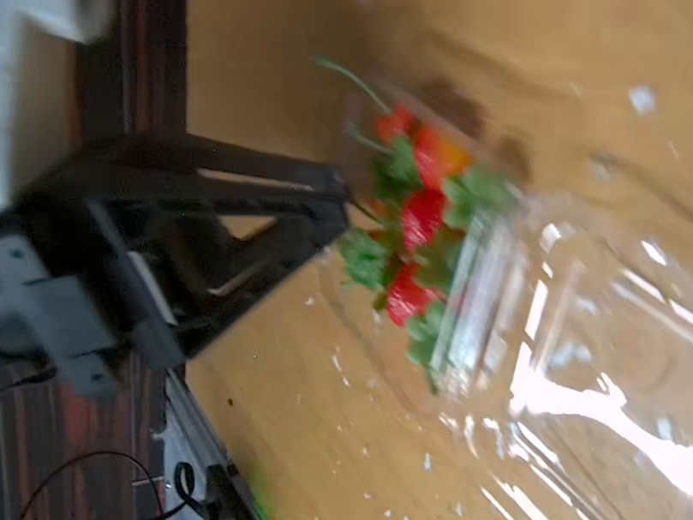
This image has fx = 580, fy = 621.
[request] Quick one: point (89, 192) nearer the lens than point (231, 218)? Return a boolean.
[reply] True
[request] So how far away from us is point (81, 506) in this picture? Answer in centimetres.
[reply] Approximately 77.5 centimeters
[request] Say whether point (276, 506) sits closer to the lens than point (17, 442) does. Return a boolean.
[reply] True
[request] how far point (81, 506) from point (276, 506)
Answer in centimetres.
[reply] Approximately 41.3 centimeters
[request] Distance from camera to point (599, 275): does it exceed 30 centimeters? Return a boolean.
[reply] False
